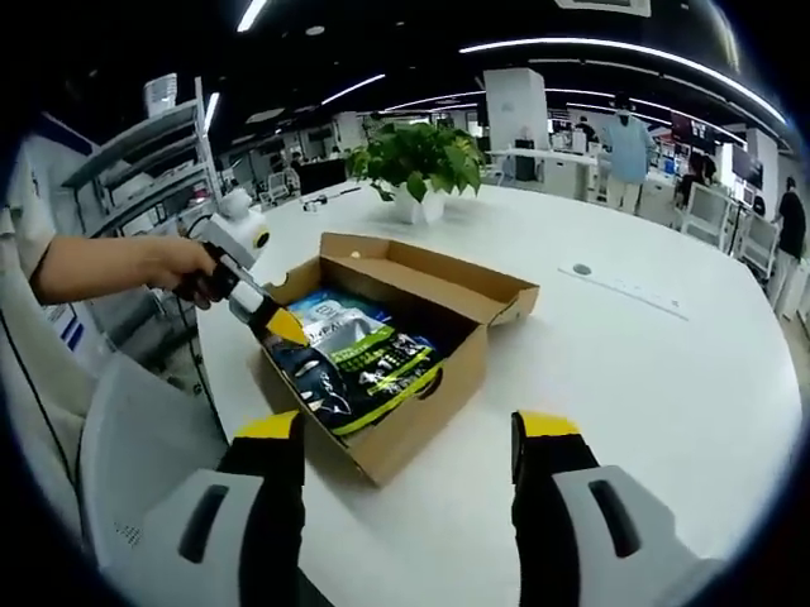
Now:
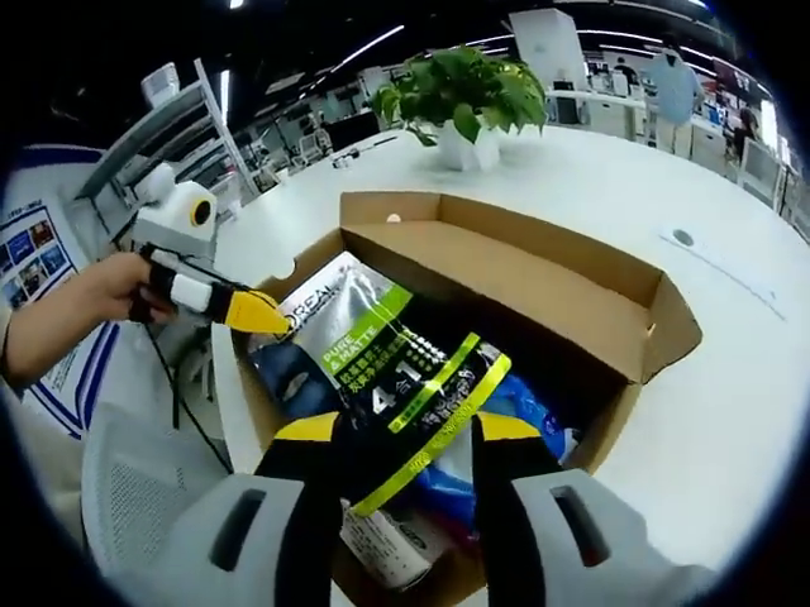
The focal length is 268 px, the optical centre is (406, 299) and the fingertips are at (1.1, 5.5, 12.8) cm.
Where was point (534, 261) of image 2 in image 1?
[449, 285]
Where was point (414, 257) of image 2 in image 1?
[370, 274]
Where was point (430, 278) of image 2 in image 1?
[379, 286]
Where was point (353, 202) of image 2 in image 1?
[330, 240]
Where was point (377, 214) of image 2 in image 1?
[345, 250]
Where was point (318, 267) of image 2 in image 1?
[304, 280]
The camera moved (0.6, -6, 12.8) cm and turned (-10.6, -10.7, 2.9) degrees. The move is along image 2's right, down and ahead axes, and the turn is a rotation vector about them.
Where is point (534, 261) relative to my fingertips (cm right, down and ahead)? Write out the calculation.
In image 1: (449, 285)
Lens distortion: too large to triangulate
Depth by eye ≈ 24.4 cm
Right of the camera ≈ 12.9 cm
Down from the camera ≈ -3.8 cm
Offset = (right, down, depth) - fingertips = (12.9, -3.8, 24.4) - (1.1, 5.5, 12.8) = (11.8, -9.3, 11.6) cm
Between the fingers? no
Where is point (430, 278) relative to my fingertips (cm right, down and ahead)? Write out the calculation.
In image 1: (379, 286)
Lens distortion: small
With the camera's turn undone = (379, 286) rotated by (10.6, 10.7, -2.9) degrees = (427, 235)
Disparity in y = 235 - 278 = -43 px
Pixels from centre = 235 - 299 = -64 px
Depth = (focal length × move down - pixels from centre × move ahead) / disparity = (268 × (-6) - (-64) × 12.8) / (-43) = (-1608 - (-819.2)) / (-43) = -788.8 / (-43) = 18.3 cm
Right of the camera = (x - centre x) × depth / focal length = (430 - 406) × 18.3 / 268 = 1.6 cm
Down from the camera = (y - centre y) × depth / focal length = (278 - 299) × 18.3 / 268 = -1.4 cm
Offset = (right, down, depth) - fingertips = (1.6, -1.4, 18.3) - (1.1, 5.5, 12.8) = (0.5, -6.9, 5.5) cm
Between the fingers? no
